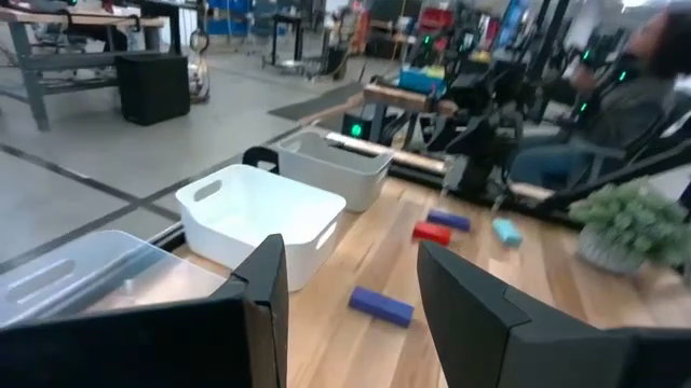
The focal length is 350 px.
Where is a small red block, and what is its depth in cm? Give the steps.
Pixel: (430, 232)
Endpoints: (415, 228), (449, 237)
Span in the image = sqrt((449 - 415)^2 + (237 - 228)^2) = 35 px
Real span ≈ 5.8 cm
Distance from the camera = focal length * real span / span in the image = 350 * 5.8 / 35 = 58.0 cm
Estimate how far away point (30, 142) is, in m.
2.51
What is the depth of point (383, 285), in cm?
46.8
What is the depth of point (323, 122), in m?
3.42
